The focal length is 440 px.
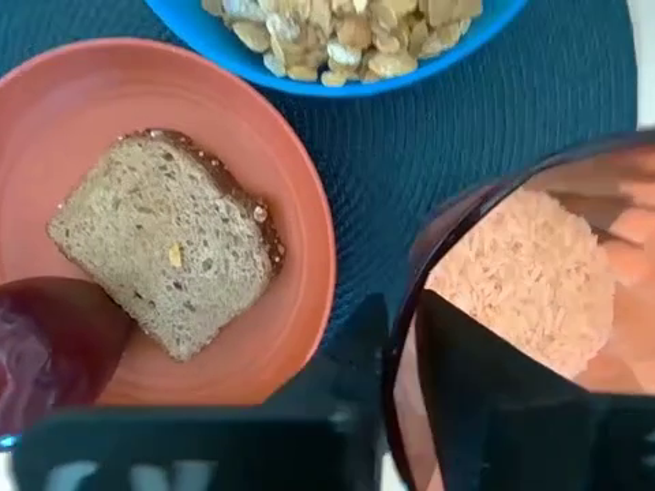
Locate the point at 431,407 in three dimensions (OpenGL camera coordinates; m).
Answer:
(0.021, -0.032, -0.087)

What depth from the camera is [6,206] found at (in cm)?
23.8

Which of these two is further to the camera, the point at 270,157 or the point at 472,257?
the point at 270,157

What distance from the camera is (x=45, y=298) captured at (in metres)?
0.200

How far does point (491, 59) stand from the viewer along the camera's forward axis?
213 millimetres

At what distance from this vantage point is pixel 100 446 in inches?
1.43

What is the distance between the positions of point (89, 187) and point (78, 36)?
0.083 metres

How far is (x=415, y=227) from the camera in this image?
0.229 m

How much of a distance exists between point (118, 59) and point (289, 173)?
9.4 cm

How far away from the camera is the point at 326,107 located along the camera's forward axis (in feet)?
0.745

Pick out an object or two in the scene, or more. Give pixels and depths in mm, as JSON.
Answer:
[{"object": "brown toast slice", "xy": [165, 239], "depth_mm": 231}, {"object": "dark-red fruit", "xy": [2, 362], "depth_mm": 176}]

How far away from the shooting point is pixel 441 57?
0.521 ft

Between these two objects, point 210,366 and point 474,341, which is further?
point 210,366

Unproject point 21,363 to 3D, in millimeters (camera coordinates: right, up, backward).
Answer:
(-119, -46, -177)

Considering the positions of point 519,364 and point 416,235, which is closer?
point 519,364

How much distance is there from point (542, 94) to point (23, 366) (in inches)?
10.08

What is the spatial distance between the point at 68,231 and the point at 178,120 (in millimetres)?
82

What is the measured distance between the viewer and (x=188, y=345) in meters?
0.237
